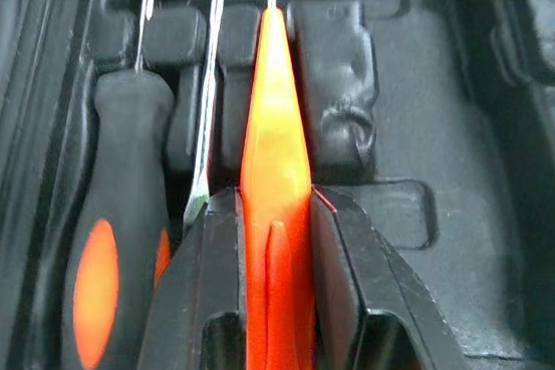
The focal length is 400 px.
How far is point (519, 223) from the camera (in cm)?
9.9
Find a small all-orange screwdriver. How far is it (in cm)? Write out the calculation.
Location: (274, 168)
Endpoints: (240, 183), (311, 181)
Apparent size = √((311 − 240)² + (183 − 181)²) = 71 px
Real size ≈ 1.7 cm
Depth = focal length × real size / apparent size = 400 × 1.7 / 71 = 9.6 cm
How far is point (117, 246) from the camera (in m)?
0.094
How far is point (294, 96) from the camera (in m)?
0.099
